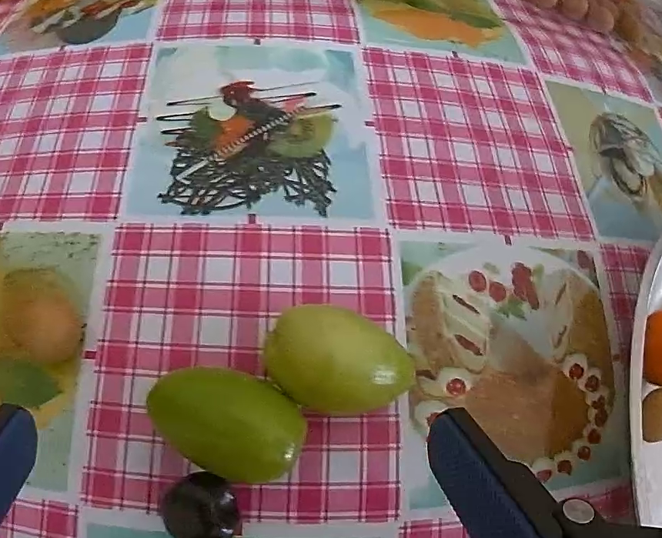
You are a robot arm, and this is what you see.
Prompt: How far is the surface at (483, 207) located from the surface at (123, 509)?
Response: around 20.9 cm

Prompt: What distance is the surface at (436, 64) from the camera at?
Response: around 26.6 cm

Prompt: Please report the distance between the lens and the surface at (524, 179).
Response: around 24.0 cm

Prompt: How far is the surface at (483, 207) from me, looking through this camera?
Response: around 22.8 cm

Prompt: Given 9.9 cm, is the surface at (300, 148) nearer the camera than that?
Response: no

